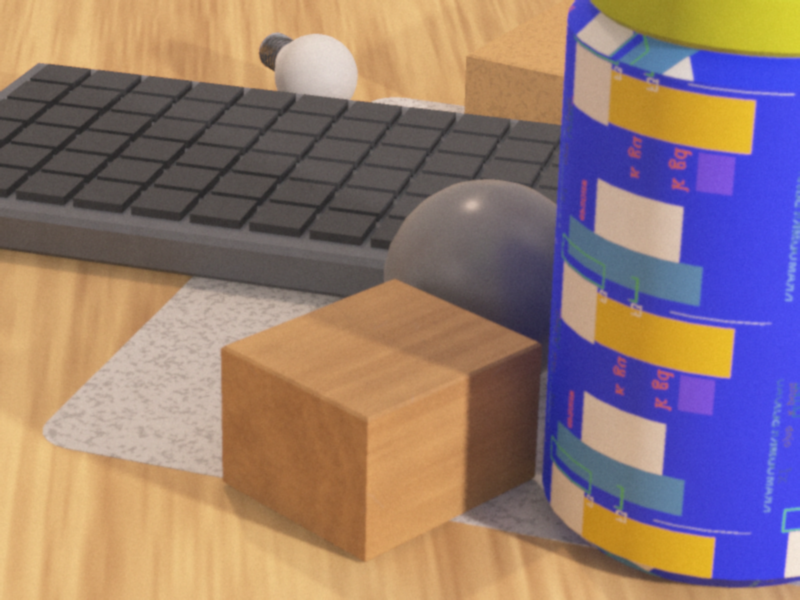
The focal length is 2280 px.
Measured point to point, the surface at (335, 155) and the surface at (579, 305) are 22.3 cm apart.
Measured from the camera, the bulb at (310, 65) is 79.4 cm away.
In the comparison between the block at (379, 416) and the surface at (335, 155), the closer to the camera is the block at (379, 416).
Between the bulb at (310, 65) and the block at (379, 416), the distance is 28.9 cm.
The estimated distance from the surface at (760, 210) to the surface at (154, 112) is 32.2 cm.
